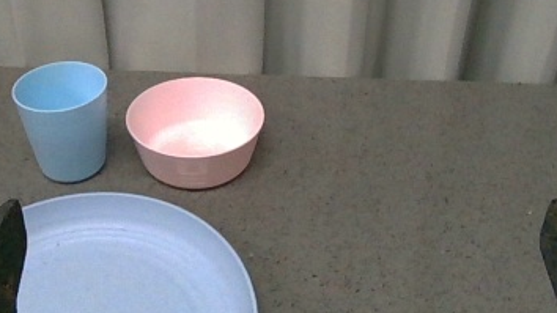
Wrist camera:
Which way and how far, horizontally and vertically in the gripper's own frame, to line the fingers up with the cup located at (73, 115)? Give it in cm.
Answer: Shift 12.4 centimeters left and 20.4 centimeters down.
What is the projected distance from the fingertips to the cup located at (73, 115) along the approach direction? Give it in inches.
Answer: 13.2 inches ahead.
